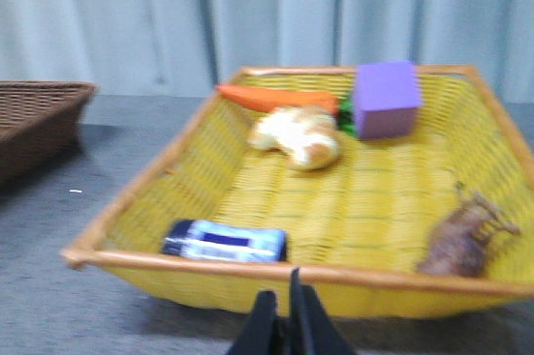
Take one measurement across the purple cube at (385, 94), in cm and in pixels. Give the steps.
Actual size ≈ 8.0 cm
Edges: (383, 62), (389, 136)
Size in pixels = √((389 - 383)² + (136 - 62)²) = 74 px
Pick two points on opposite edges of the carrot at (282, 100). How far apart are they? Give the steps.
Actual size ≈ 12.9 cm
Edges: (224, 96), (337, 105)
Size in pixels = √((337 - 224)² + (105 - 96)²) = 113 px
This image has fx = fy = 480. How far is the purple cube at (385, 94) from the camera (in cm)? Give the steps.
Depth = focal length × actual size / size in pixels = 480 × 8.0 / 74 = 51.9 cm
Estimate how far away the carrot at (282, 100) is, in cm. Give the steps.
Depth = focal length × actual size / size in pixels = 480 × 12.9 / 113 = 54.8 cm
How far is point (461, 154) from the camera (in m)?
0.464
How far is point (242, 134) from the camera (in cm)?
53.4
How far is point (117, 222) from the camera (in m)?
0.324
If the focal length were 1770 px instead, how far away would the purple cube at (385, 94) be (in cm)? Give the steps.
Depth = focal length × actual size / size in pixels = 1770 × 8.0 / 74 = 191.4 cm
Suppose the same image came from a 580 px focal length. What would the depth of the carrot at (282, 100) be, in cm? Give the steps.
Depth = focal length × actual size / size in pixels = 580 × 12.9 / 113 = 66.2 cm
